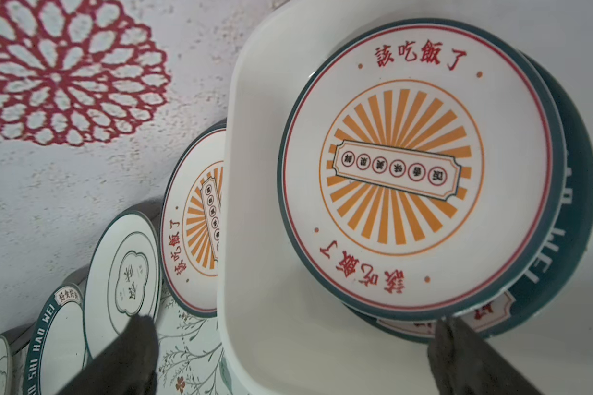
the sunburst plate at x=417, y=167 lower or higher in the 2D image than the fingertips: higher
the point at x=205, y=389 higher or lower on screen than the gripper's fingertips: lower
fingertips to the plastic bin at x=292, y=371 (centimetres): 12.6
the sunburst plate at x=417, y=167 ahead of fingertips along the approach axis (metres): 0.120
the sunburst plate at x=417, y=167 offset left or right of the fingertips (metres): right: 0.078
